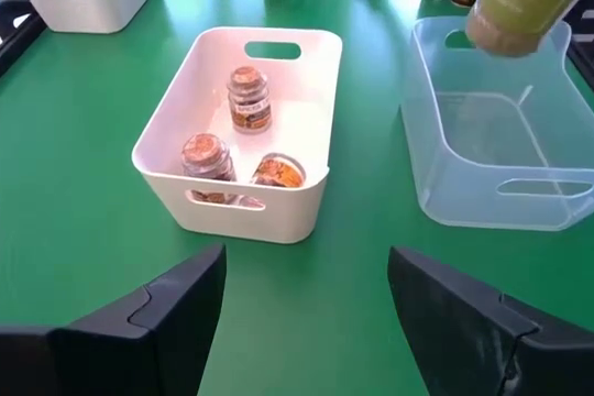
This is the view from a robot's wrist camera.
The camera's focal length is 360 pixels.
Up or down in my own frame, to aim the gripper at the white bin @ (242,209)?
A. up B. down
B
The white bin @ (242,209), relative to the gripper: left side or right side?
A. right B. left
B
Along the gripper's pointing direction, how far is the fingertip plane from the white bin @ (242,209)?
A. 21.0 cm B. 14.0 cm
B
